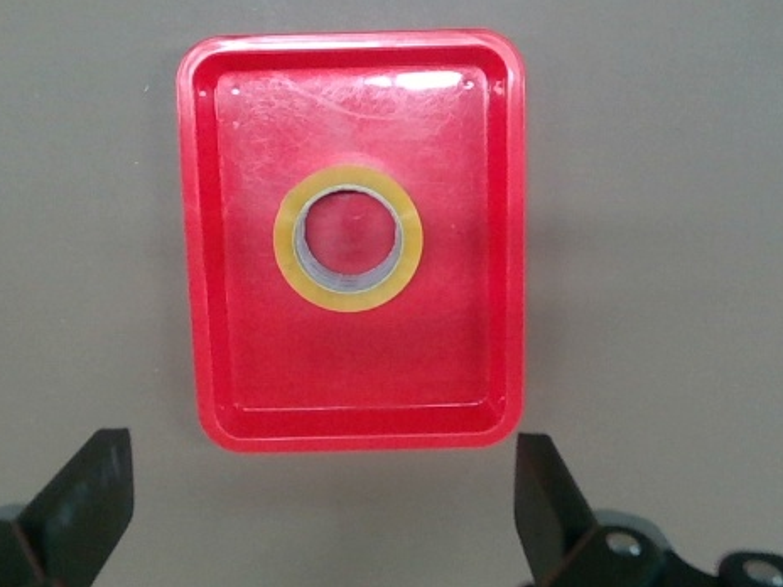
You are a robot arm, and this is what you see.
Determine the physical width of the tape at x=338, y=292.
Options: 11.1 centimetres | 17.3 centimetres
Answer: 11.1 centimetres
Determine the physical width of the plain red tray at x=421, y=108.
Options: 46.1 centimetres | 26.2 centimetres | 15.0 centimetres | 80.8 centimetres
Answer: 26.2 centimetres
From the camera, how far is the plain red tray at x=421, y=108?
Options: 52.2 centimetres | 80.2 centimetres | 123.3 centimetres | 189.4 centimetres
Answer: 52.2 centimetres
